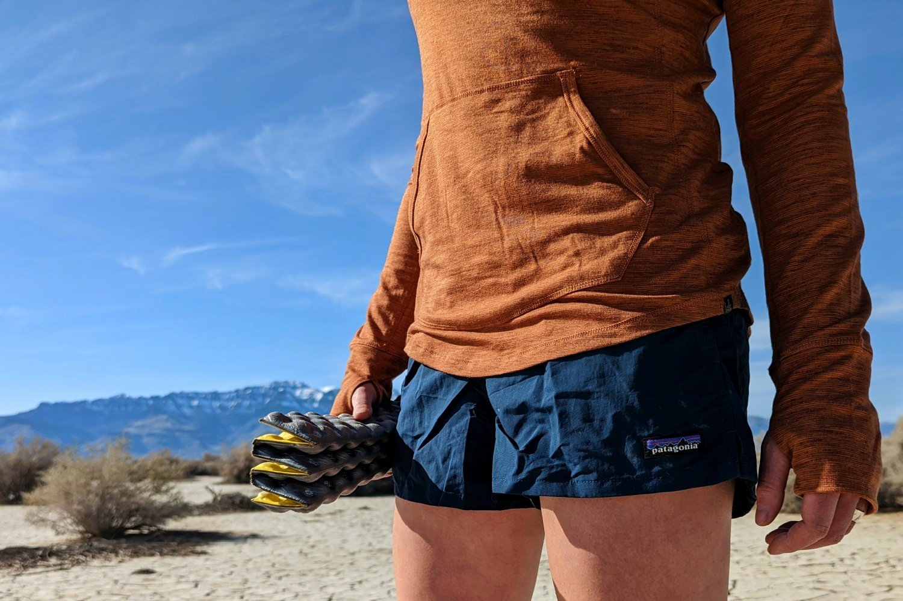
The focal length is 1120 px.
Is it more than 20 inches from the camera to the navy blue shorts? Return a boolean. True
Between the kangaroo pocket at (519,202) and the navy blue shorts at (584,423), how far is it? 9.5 inches.
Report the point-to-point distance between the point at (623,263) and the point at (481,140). 8.6 inches.
